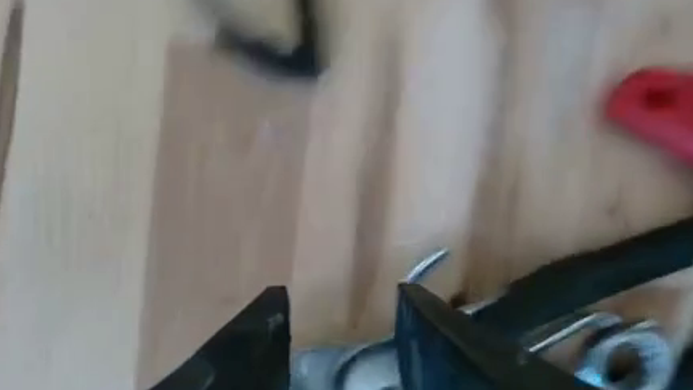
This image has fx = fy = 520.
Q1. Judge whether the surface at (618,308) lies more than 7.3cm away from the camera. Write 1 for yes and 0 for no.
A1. 1

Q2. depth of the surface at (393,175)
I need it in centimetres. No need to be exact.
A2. 16cm from the camera.

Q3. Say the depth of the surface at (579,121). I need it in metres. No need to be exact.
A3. 0.16m from the camera.

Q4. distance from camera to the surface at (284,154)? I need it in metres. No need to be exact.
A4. 0.15m.

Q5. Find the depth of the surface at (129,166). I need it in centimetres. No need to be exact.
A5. Estimated at 15cm.

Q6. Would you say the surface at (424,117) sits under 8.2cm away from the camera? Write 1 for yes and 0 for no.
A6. 0

